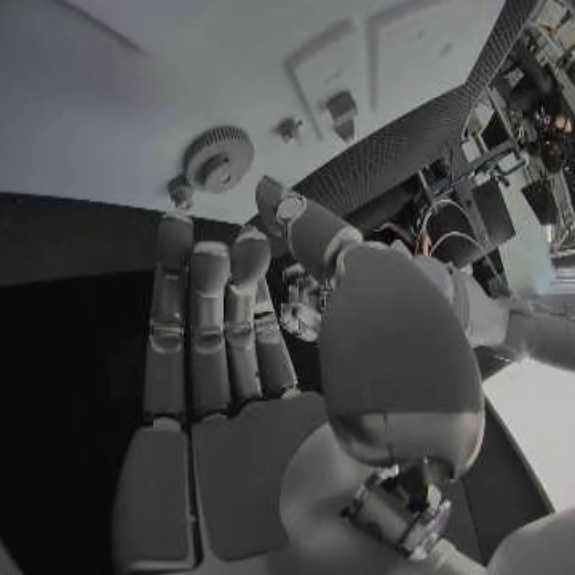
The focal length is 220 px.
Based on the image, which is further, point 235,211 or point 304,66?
point 235,211

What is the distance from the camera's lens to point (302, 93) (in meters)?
0.136

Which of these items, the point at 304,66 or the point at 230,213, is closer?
the point at 304,66

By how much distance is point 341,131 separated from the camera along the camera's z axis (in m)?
0.178

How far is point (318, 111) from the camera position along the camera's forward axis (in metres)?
0.162

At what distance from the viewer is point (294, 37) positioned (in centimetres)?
9.6

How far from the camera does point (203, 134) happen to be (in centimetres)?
13.5

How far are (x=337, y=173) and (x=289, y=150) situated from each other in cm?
14.8

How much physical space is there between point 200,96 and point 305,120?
10.0 centimetres

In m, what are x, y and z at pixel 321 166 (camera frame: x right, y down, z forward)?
(0.047, -0.134, 0.279)

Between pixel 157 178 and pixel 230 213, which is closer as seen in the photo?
pixel 157 178

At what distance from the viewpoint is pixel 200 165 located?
14.5 centimetres

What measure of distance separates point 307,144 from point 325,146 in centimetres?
3.1

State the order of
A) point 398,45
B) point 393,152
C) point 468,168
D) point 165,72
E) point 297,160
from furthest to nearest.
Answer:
point 468,168
point 393,152
point 297,160
point 398,45
point 165,72

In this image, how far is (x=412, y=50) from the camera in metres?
0.116

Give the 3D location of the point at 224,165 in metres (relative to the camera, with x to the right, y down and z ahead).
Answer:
(-0.049, -0.074, 0.150)

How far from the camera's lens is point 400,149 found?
0.335 metres

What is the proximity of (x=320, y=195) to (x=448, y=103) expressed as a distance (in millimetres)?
261

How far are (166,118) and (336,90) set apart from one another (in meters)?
0.130

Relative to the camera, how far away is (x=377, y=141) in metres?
0.277

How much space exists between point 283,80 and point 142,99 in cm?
9.3

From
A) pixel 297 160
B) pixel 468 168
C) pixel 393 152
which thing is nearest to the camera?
pixel 297 160

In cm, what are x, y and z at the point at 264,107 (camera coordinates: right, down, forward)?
(-1.9, -10.7, 13.9)
